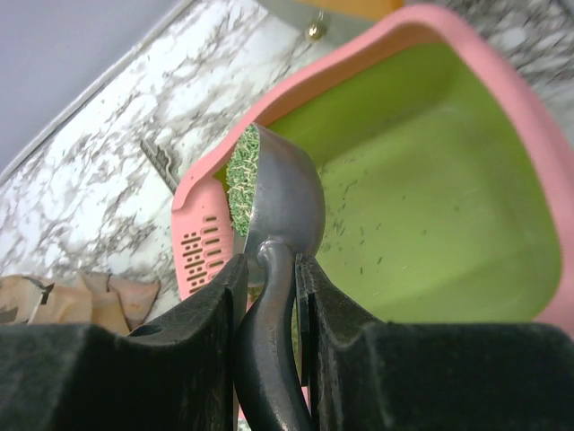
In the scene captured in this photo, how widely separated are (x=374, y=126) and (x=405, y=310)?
0.650 ft

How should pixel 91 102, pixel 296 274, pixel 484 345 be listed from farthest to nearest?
pixel 91 102 → pixel 296 274 → pixel 484 345

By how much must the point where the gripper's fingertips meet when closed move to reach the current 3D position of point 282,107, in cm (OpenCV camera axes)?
(0.2, -11.4, 16.0)

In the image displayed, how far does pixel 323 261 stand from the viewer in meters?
0.40

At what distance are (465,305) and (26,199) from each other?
2.828ft

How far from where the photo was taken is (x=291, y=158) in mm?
174

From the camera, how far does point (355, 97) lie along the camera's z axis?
1.152ft

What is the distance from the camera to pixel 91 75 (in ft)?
2.28

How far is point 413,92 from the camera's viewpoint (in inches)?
13.92

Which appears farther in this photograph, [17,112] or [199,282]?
[17,112]

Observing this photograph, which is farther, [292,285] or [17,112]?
[17,112]

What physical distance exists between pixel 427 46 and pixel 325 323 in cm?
26.9

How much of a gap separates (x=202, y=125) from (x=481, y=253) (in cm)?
41.0

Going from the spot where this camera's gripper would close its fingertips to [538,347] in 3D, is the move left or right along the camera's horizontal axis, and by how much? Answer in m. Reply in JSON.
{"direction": "right", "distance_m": 0.031}

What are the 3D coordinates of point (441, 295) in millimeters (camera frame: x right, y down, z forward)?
(147, 76, 338)

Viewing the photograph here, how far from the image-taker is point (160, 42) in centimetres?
61.3

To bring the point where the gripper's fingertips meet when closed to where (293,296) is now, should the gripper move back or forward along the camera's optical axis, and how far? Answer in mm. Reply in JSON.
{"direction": "back", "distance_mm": 24}

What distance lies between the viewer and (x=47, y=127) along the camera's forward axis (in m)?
0.76

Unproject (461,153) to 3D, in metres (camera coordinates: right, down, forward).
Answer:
(0.171, -0.063, 0.348)

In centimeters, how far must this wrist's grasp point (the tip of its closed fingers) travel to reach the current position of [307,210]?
3.1

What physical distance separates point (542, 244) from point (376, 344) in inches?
13.31

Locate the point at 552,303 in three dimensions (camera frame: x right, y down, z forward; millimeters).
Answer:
(135, 44, 178)

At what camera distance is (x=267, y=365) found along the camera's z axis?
9.4 cm

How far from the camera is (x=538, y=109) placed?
20.9 cm

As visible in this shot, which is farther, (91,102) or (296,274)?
(91,102)

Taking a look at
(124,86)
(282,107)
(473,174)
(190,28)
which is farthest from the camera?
(124,86)

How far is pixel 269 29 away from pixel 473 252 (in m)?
0.40
